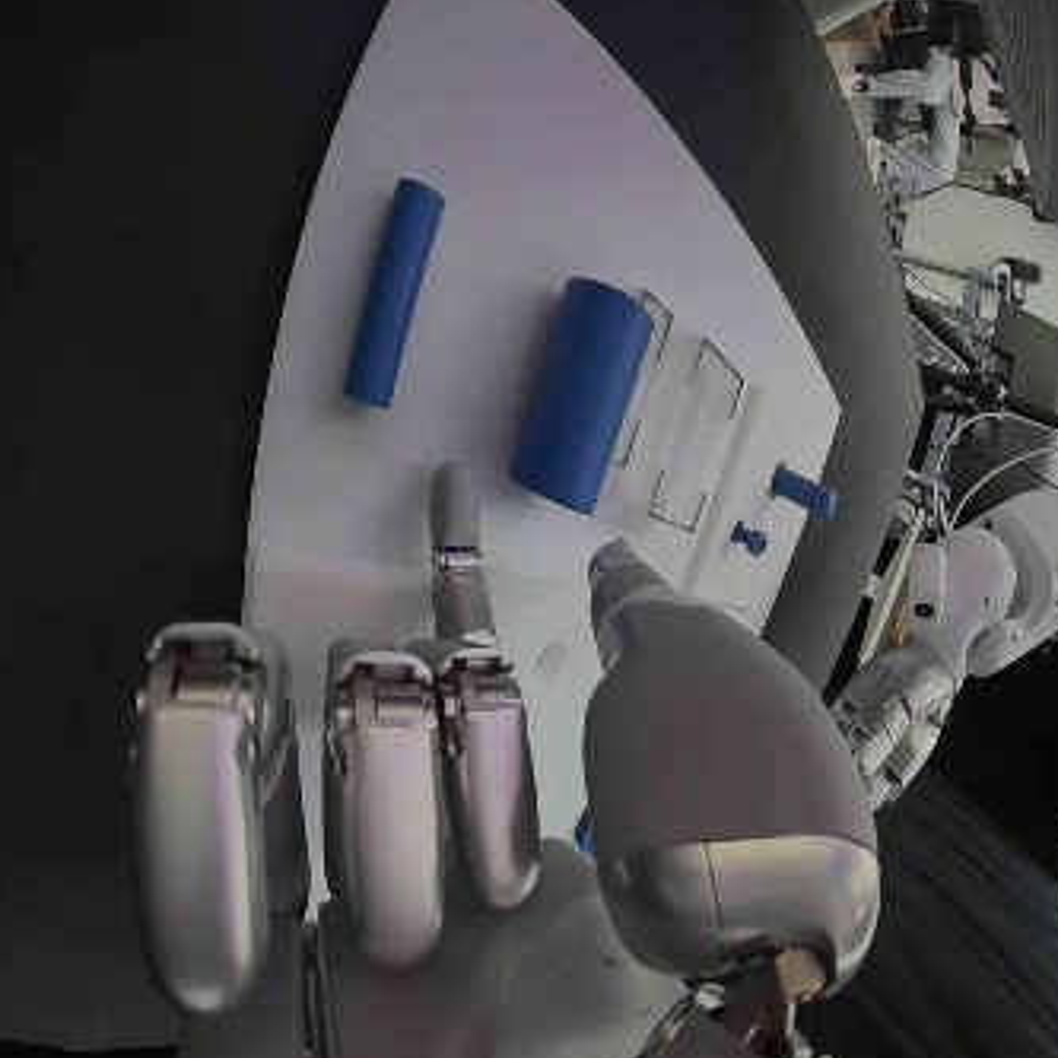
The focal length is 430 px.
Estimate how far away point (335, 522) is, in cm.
12.4
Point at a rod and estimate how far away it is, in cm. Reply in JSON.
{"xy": [392, 290], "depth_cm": 9.8}
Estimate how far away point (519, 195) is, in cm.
11.6
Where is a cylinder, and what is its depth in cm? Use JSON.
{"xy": [586, 392], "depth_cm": 12.7}
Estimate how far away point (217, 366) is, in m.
0.093
